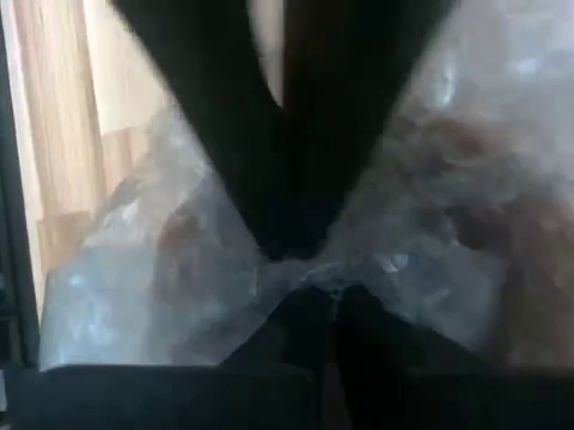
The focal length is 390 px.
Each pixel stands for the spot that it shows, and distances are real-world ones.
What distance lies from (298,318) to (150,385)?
0.137 ft

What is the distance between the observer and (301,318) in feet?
0.239

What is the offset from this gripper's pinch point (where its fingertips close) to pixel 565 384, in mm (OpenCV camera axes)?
(14, -4, -75)

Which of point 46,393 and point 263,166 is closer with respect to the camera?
point 46,393

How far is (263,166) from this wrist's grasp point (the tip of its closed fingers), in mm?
62

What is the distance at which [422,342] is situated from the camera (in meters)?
0.064

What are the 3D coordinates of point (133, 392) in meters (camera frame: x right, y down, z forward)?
(-0.014, 0.016, 0.034)

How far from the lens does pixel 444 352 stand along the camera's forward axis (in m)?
0.060

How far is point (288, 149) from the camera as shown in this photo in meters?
0.054

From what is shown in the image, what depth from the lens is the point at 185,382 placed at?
0.111 feet

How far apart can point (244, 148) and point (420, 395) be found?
0.039m

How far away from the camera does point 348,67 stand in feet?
0.141

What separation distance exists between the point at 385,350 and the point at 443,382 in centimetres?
1.8

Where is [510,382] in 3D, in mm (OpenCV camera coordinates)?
(20, 15, 34)

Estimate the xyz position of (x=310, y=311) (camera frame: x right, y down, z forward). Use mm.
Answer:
(5, 19, 76)

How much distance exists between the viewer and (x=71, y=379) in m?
0.034

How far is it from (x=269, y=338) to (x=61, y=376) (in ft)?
0.118

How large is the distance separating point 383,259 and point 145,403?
0.087 metres

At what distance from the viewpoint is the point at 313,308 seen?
78 millimetres

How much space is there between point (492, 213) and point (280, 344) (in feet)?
0.288

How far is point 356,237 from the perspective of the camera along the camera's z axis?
11.0 centimetres

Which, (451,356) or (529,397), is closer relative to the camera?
(529,397)

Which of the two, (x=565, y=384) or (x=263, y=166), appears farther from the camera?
(x=263, y=166)
